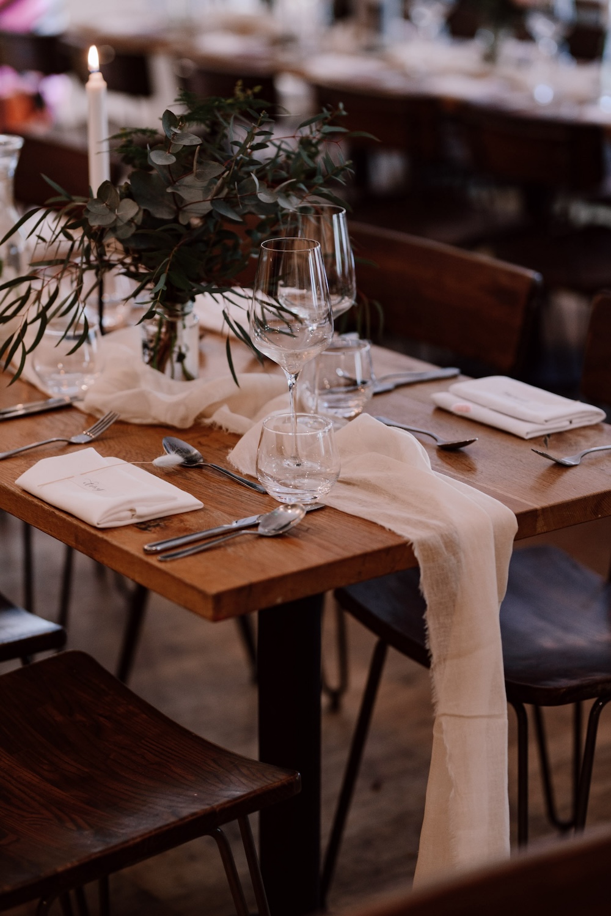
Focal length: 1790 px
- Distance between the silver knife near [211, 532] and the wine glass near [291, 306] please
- 0.30 m
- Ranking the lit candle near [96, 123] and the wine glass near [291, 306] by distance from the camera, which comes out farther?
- The lit candle
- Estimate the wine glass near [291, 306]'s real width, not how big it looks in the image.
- 0.09 m
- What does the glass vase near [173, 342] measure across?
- 0.07 m
